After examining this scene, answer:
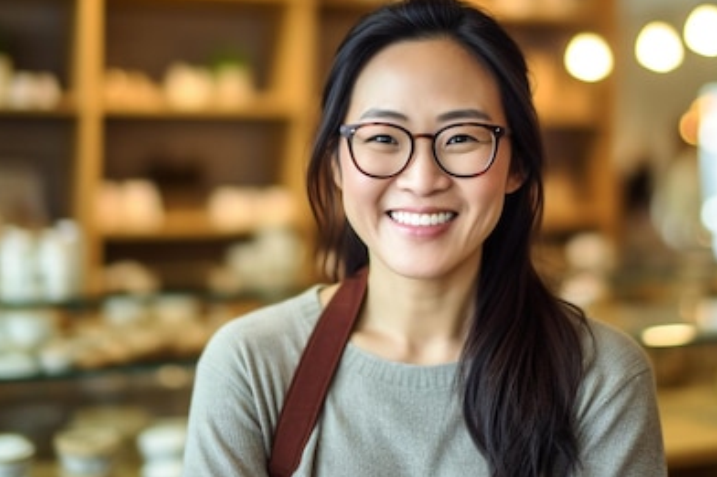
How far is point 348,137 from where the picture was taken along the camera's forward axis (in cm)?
139

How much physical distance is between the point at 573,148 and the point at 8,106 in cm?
316

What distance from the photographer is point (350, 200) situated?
1.41 m

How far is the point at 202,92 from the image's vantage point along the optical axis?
4847 millimetres

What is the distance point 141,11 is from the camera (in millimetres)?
5054

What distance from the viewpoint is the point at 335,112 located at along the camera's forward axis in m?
1.44

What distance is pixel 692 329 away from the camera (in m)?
2.49

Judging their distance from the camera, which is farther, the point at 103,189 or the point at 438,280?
the point at 103,189

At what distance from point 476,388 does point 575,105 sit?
4464mm

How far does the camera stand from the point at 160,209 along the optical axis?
498 cm

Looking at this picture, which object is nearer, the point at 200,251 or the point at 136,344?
the point at 136,344

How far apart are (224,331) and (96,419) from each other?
853 mm

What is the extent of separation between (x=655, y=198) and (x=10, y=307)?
857 centimetres

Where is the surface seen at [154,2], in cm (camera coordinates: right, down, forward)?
(-100, -115, 495)

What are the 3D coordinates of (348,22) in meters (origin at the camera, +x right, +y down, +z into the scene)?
(-0.06, -1.19, 5.54)

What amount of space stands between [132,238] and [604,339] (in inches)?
144

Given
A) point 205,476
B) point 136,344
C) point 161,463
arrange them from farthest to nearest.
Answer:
1. point 136,344
2. point 161,463
3. point 205,476

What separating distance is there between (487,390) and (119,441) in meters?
1.07

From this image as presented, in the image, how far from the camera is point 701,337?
94.3 inches

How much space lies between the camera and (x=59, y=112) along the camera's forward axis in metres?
4.57

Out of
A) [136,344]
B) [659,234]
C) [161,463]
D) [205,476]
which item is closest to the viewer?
[205,476]

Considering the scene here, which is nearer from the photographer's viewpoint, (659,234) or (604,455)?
(604,455)

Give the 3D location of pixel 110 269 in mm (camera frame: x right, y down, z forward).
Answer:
(-1130, 140, 4672)
